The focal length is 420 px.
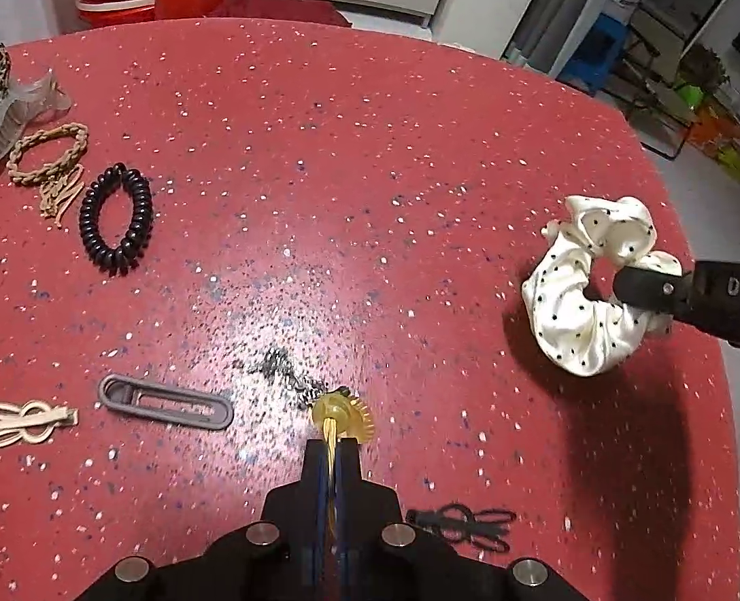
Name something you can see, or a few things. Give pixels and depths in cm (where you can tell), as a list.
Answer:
- braided tie [51, 151]
- red table [330, 151]: 24.0 cm
- beige bunny clip [24, 423]: 13.1 cm
- gold pendant [345, 416]
- black coil tie [117, 219]
- grey clip [166, 406]: 15.6 cm

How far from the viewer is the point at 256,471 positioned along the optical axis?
0.15 metres

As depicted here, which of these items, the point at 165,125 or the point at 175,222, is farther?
the point at 165,125

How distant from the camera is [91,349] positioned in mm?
157

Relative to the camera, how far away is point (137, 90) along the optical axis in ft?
0.77

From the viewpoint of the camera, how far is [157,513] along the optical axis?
0.14m

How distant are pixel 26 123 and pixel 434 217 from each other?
28.4 cm

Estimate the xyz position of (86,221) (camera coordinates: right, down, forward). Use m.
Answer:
(-0.140, -0.043, 0.173)

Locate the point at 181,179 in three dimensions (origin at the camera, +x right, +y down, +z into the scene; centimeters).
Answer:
(-10.1, -6.8, 20.7)

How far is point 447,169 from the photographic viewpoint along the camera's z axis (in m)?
0.26

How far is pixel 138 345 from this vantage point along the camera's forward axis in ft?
0.54

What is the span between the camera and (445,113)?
0.942ft

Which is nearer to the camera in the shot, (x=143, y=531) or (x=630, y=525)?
(x=143, y=531)

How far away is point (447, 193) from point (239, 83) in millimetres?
160

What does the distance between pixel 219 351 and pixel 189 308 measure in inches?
1.00

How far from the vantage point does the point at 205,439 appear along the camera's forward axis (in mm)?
155

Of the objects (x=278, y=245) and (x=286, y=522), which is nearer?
(x=286, y=522)

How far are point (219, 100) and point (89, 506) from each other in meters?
0.25
